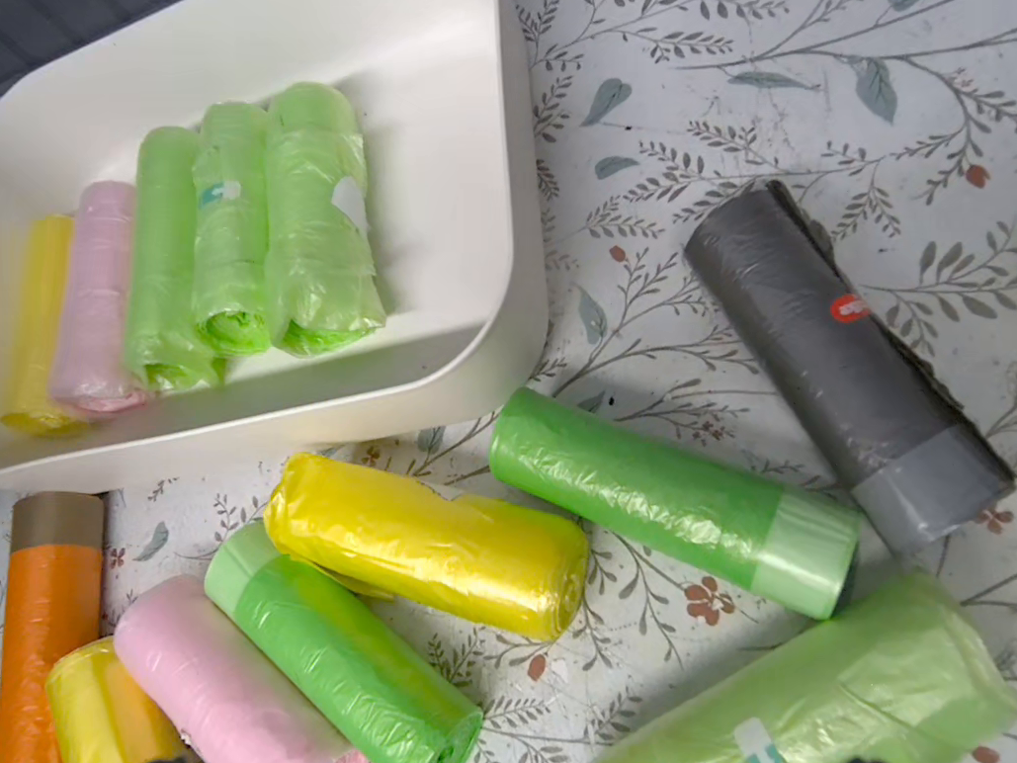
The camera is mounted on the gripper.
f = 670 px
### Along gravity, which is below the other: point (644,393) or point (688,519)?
Point (644,393)

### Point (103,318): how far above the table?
Approximately 0.048 m

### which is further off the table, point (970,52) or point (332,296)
Point (332,296)

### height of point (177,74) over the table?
Approximately 0.049 m

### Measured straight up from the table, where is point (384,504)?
Approximately 0.044 m

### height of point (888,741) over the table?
Approximately 0.049 m

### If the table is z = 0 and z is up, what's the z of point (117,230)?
Approximately 0.045 m

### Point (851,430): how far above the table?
Approximately 0.034 m

